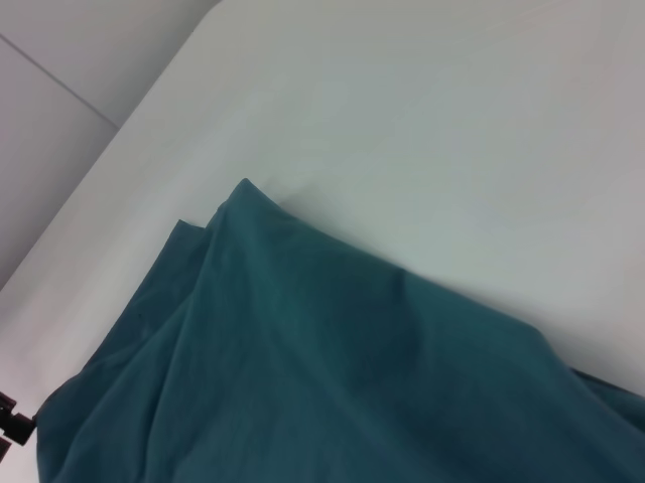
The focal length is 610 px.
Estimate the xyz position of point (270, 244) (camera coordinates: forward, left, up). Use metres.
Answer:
(0.407, 0.039, 0.000)

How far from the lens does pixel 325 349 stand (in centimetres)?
34.1

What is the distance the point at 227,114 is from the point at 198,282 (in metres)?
0.211

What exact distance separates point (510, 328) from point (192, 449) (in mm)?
200

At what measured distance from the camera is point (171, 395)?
0.401 metres

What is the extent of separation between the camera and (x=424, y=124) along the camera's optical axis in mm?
404

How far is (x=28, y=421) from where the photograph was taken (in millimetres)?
510

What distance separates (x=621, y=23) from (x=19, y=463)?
538 millimetres

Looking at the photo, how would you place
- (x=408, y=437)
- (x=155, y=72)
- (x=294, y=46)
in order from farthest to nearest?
(x=155, y=72) → (x=294, y=46) → (x=408, y=437)

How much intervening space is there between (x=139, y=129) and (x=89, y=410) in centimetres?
36.9

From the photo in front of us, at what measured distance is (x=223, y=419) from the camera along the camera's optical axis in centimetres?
36.1

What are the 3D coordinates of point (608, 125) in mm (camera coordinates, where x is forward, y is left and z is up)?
(316, -143, 61)

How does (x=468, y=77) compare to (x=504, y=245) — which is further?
(x=468, y=77)

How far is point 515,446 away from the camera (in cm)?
25.5

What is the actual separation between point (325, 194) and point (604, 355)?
0.739 ft

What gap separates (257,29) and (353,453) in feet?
1.607

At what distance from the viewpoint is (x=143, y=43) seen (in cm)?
77.0

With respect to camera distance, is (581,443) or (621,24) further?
(621,24)

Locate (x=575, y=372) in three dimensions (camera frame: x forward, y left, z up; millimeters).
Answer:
(260, -104, -55)

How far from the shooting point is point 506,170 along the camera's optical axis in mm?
341

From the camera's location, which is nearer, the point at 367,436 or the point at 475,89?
the point at 367,436

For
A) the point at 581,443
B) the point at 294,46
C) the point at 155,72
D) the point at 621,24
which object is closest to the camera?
the point at 581,443

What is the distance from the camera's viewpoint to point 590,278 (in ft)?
0.914
